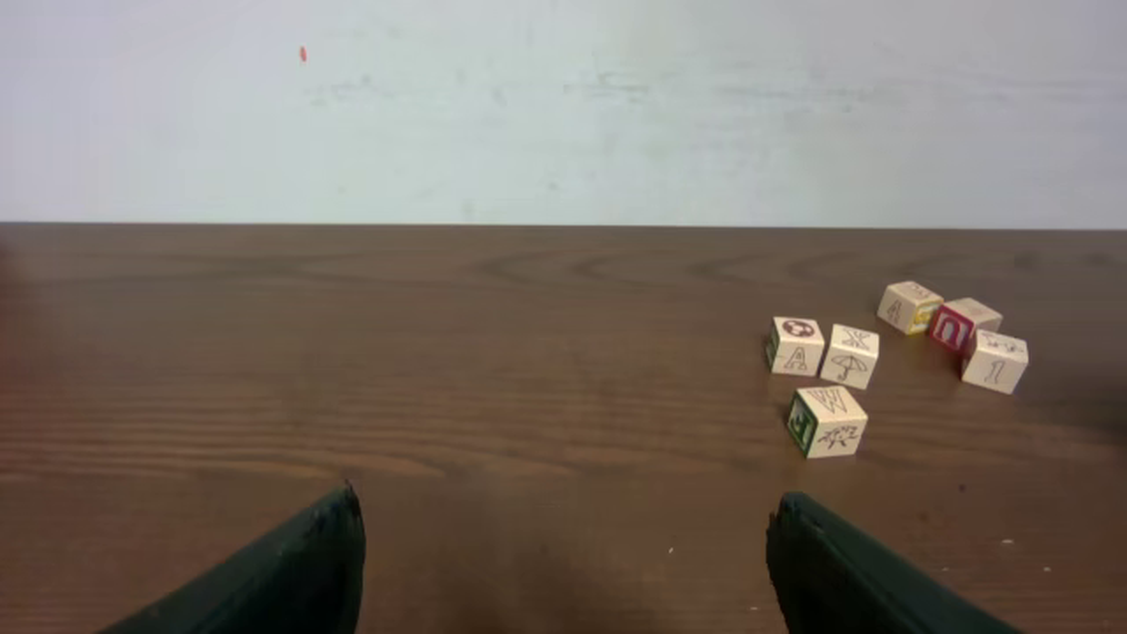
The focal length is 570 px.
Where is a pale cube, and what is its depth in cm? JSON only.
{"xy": [828, 421], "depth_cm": 31.4}
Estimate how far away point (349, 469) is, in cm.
31.4
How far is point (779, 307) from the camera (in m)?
0.472
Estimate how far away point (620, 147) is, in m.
0.562
